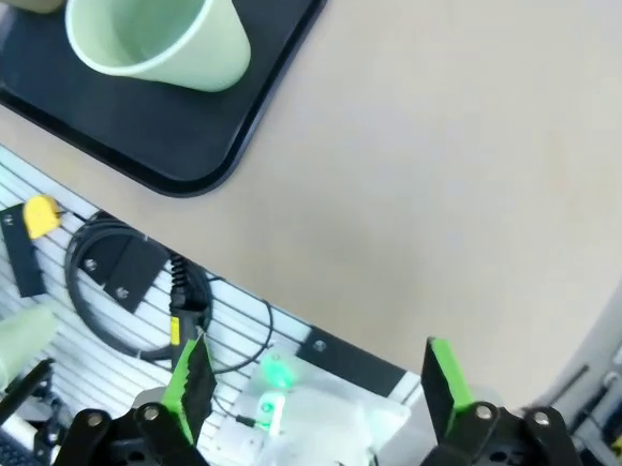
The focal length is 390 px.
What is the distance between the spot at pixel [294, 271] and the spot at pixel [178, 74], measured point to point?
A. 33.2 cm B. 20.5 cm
B
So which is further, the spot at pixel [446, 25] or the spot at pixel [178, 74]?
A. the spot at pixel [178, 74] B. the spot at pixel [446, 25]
B
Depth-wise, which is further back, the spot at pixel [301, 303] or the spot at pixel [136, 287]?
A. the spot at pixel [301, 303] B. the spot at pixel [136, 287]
B
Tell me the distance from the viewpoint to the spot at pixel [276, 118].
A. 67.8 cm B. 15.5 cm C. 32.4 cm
C
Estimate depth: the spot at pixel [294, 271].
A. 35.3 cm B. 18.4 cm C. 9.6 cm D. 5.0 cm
A
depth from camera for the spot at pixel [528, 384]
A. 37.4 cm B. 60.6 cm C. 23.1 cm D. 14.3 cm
A
